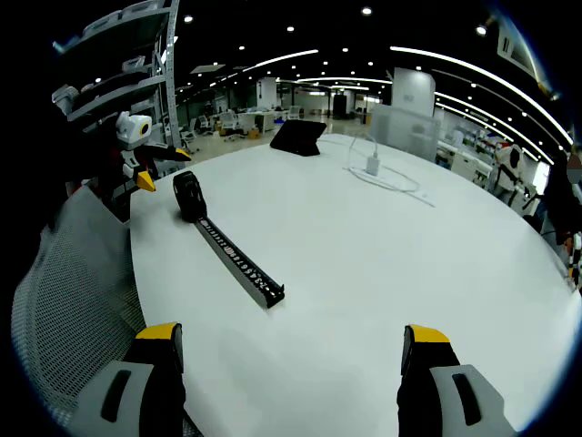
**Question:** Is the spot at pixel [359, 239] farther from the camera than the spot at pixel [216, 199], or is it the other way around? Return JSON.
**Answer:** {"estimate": "spot at pixel [216, 199]"}

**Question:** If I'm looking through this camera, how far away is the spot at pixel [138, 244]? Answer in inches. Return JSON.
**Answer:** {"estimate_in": 10.7}

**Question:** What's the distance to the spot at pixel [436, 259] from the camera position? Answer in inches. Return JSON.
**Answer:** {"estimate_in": 9.6}

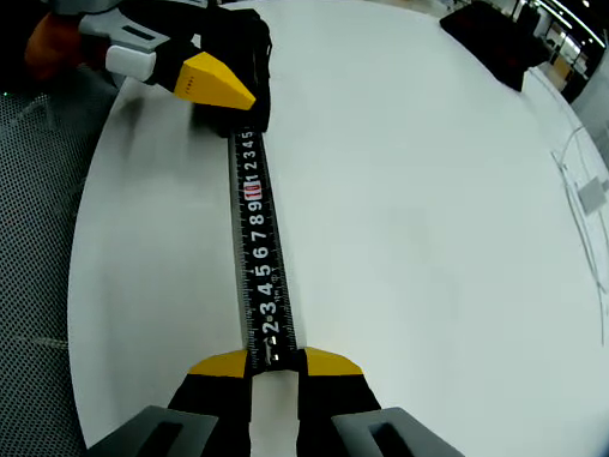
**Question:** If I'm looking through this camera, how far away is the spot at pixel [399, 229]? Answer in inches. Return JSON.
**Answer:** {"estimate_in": 6.2}

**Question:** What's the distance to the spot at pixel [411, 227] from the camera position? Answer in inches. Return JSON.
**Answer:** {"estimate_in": 6.2}

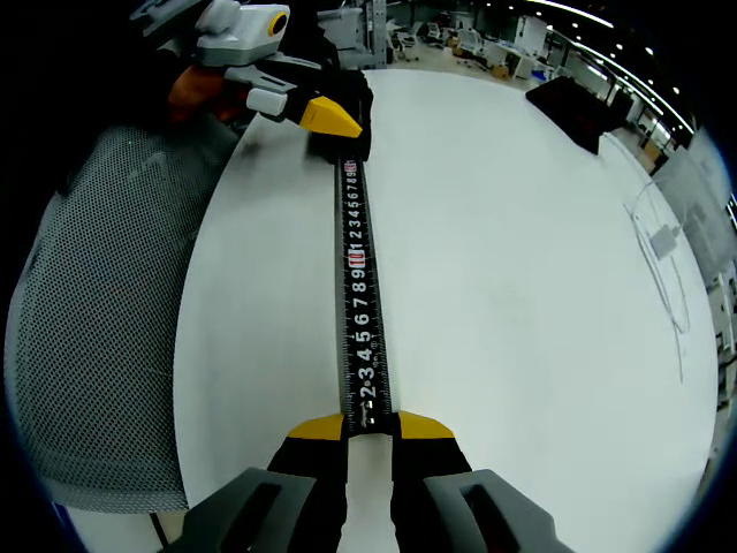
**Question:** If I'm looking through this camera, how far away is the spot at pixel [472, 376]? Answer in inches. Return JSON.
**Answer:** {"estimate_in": 5.2}

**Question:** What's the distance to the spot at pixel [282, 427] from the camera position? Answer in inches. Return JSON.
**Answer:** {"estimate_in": 4.9}

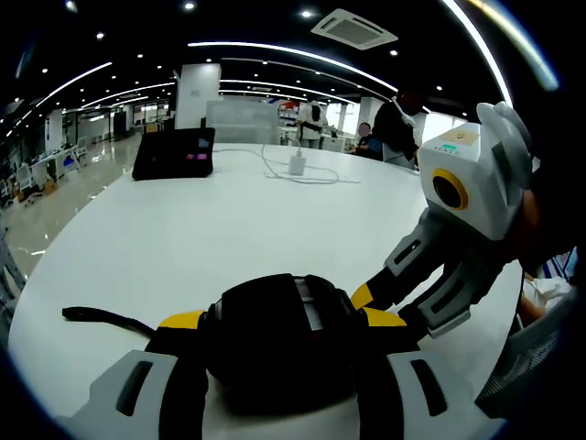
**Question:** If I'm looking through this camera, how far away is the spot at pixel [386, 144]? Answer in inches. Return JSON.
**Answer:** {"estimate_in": 50.1}

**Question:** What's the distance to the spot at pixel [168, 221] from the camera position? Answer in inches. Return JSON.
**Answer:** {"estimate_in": 10.6}

